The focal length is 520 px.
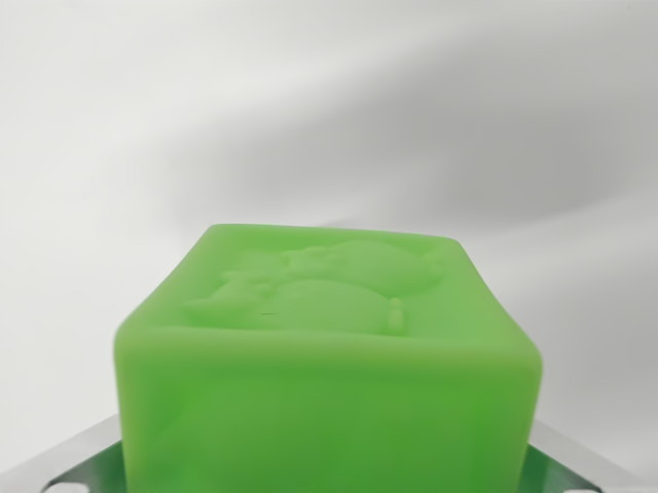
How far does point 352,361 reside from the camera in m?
0.073

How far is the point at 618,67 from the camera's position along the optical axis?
0.220 m

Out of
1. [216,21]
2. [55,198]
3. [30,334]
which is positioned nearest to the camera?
[216,21]

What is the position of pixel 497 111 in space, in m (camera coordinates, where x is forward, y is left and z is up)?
(0.225, -0.069, 0.059)

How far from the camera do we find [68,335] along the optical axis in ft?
0.846

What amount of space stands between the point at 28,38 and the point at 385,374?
0.735 ft

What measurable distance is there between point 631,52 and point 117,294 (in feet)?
0.829

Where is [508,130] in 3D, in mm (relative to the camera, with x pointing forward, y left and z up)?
(228, -75, 51)

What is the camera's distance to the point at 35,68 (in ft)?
0.727

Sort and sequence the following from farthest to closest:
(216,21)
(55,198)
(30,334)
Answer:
(30,334), (55,198), (216,21)

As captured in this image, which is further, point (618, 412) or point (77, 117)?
point (618, 412)

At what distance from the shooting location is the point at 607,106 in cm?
22.5

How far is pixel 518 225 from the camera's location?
24.0 cm

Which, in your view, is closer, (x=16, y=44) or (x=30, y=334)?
(x=16, y=44)

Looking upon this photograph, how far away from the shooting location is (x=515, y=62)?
0.220m

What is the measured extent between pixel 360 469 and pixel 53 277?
8.64 inches

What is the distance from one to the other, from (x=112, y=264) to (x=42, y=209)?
39mm

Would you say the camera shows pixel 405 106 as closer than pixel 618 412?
Yes

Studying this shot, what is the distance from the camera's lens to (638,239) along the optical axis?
0.242 metres

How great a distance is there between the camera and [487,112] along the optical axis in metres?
0.225

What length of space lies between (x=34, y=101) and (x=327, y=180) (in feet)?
0.427

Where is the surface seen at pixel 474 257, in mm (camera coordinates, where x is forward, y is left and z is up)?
(245, -65, -4)

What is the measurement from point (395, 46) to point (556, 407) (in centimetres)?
19.5
